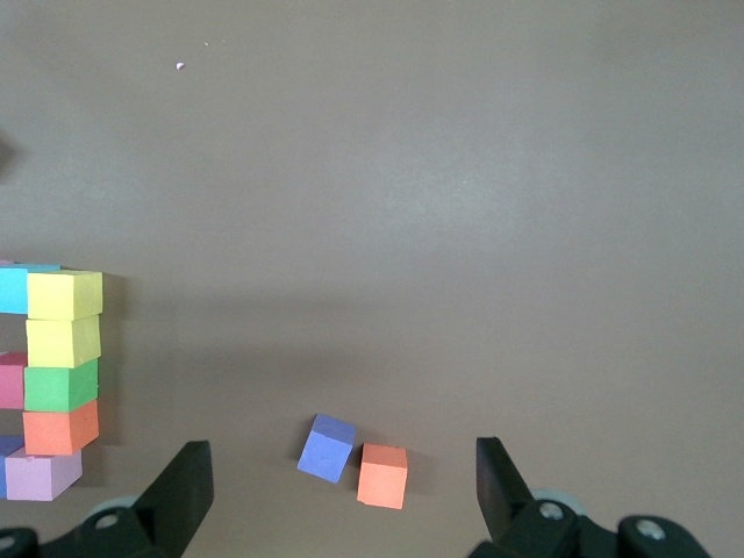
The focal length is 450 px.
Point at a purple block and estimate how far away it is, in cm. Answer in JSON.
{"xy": [35, 477], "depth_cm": 59.0}
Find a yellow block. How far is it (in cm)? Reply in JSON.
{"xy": [61, 295], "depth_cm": 56.6}
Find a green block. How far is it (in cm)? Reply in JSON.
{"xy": [61, 390], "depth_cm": 58.2}
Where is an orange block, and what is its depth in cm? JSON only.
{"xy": [384, 476], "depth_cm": 60.2}
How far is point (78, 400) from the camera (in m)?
0.60
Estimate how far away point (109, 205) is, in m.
0.62
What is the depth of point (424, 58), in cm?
60.1
